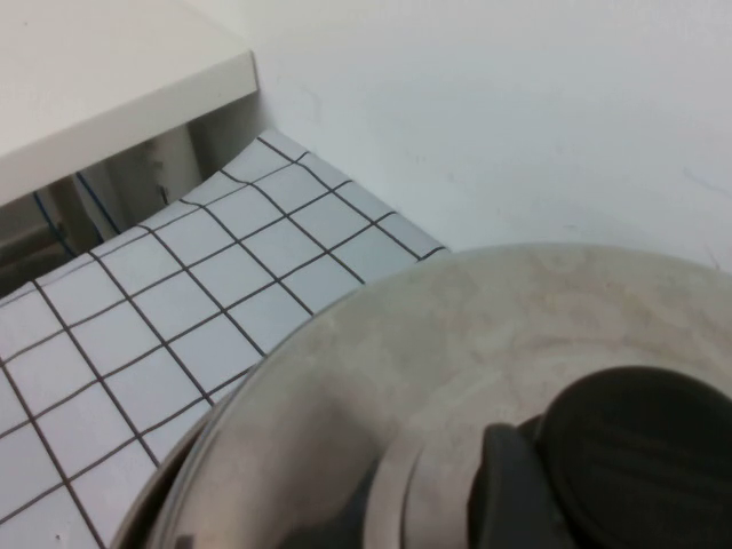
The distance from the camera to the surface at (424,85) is 16.3 in.
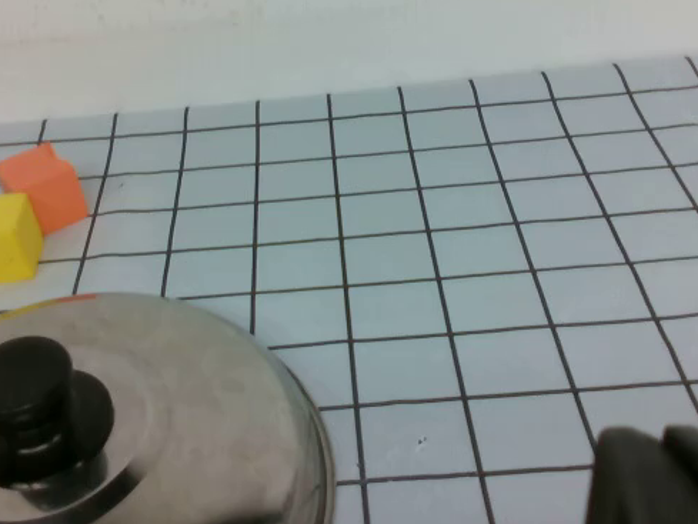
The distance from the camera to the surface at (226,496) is 13.9 in.
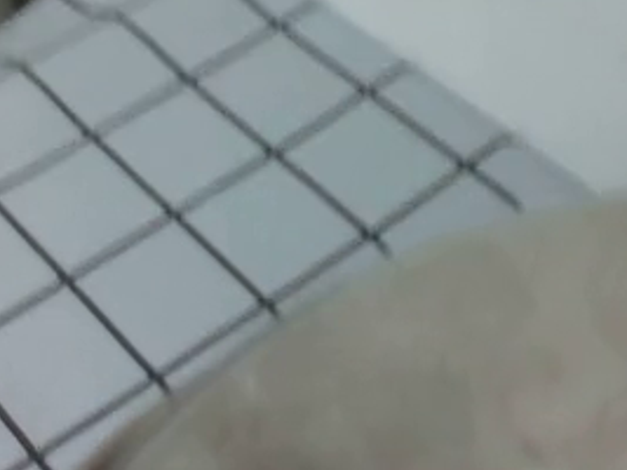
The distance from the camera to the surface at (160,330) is 16.8 in.
